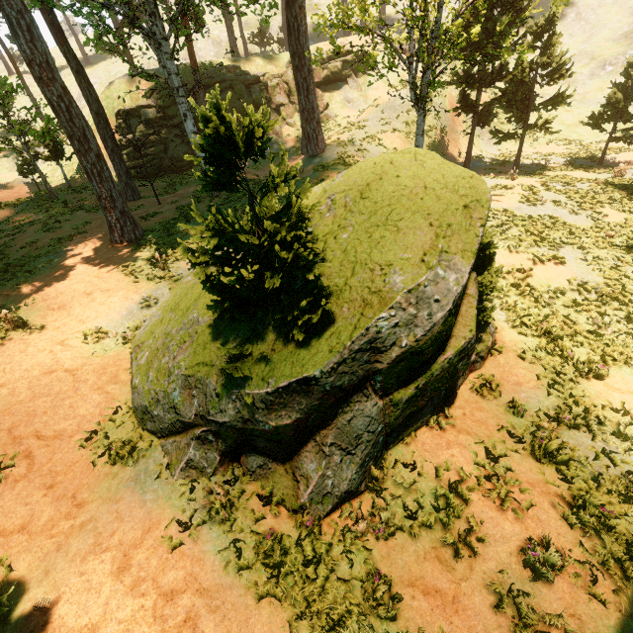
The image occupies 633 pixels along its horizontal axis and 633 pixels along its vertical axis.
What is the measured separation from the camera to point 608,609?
470cm

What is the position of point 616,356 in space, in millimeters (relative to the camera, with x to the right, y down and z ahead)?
(8077, 1078, 8516)

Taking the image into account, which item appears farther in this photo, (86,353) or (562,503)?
(86,353)

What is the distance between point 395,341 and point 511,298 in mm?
7383

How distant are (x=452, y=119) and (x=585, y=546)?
1249 inches

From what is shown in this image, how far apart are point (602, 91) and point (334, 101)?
86.8 ft

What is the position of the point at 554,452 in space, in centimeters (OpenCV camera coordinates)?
(495, 283, 659)

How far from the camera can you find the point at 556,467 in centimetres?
651

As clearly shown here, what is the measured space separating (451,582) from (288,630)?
290 centimetres

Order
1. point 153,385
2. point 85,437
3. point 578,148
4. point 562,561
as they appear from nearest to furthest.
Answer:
point 562,561
point 153,385
point 85,437
point 578,148

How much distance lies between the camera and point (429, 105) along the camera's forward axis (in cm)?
2659

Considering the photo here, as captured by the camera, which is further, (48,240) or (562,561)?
(48,240)

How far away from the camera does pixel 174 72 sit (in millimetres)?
17109

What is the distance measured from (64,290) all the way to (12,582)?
10690mm

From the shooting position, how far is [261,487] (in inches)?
261

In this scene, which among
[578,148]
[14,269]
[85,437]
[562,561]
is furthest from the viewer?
[578,148]

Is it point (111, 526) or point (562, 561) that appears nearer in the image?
point (562, 561)

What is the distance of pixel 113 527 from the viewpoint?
6273mm

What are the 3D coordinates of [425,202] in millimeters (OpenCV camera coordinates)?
(2211, -2311, 6402)

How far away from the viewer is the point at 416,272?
213 inches

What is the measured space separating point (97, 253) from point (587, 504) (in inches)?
767

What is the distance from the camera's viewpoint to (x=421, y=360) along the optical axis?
19.1 ft

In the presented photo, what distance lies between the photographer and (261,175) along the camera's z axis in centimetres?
2623
